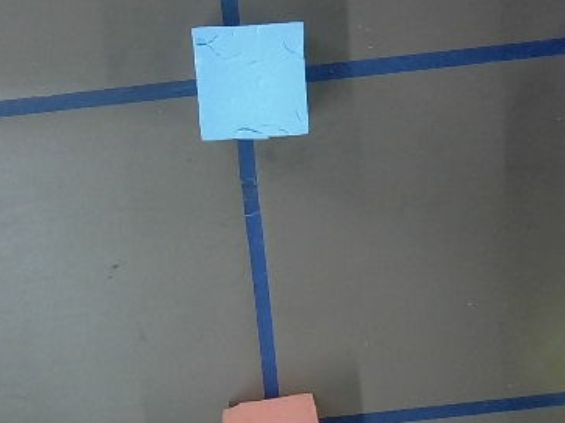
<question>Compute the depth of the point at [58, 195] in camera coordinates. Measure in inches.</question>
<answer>17.9</answer>
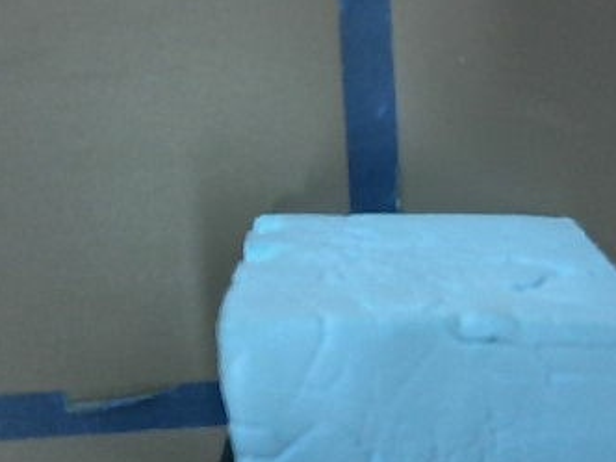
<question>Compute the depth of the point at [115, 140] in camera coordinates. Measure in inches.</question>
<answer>6.5</answer>
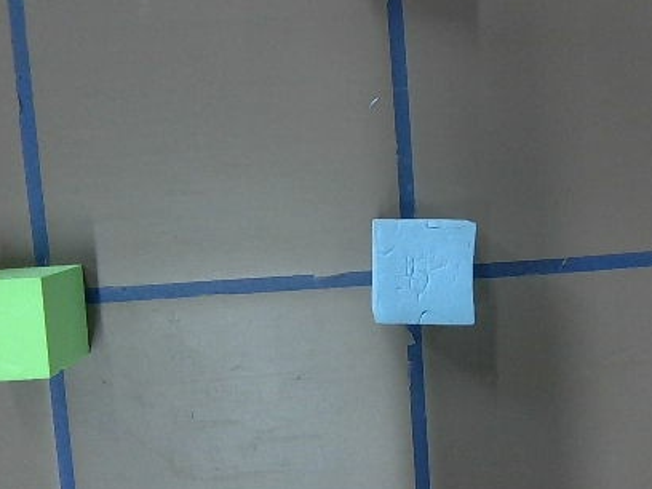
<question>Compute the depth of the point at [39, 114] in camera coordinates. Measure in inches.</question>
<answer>19.3</answer>
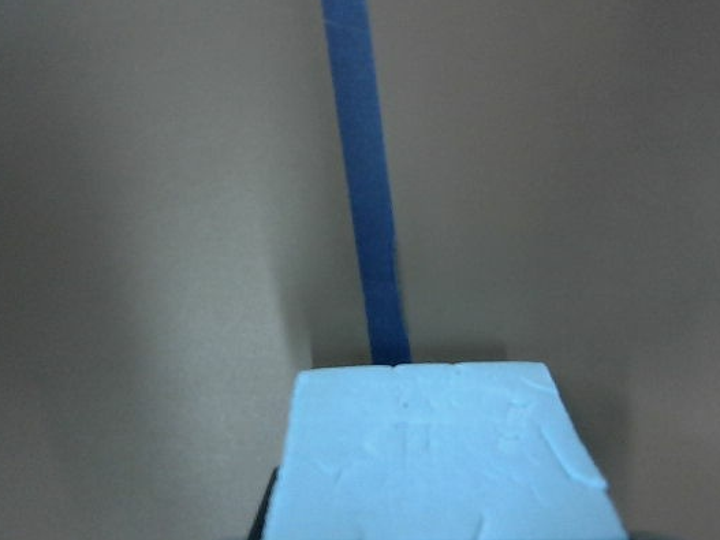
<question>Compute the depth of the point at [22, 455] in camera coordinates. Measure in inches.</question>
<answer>7.0</answer>
